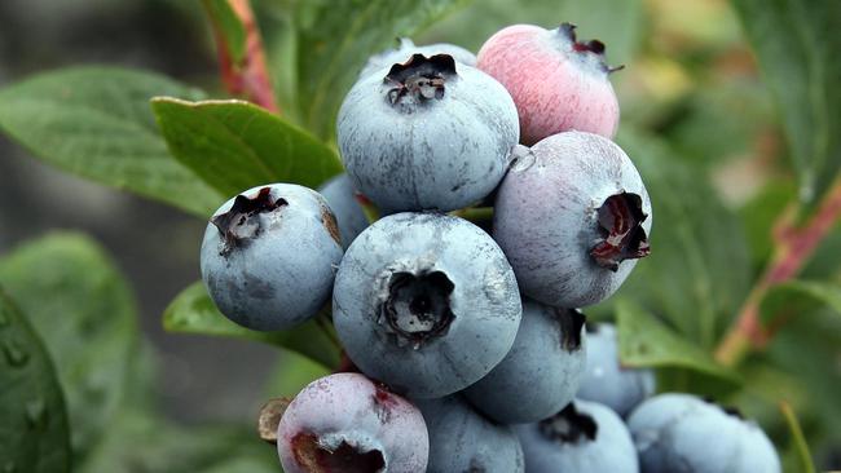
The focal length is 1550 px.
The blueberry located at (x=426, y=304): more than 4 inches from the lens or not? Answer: yep
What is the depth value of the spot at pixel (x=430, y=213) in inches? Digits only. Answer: 4.9
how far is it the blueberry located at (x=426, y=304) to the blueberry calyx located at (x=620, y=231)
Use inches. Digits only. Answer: 0.7
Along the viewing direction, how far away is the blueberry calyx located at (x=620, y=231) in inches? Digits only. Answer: 5.0
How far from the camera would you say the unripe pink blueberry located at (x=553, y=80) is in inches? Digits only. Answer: 5.3
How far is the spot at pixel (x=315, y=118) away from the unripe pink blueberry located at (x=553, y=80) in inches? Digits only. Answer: 2.0
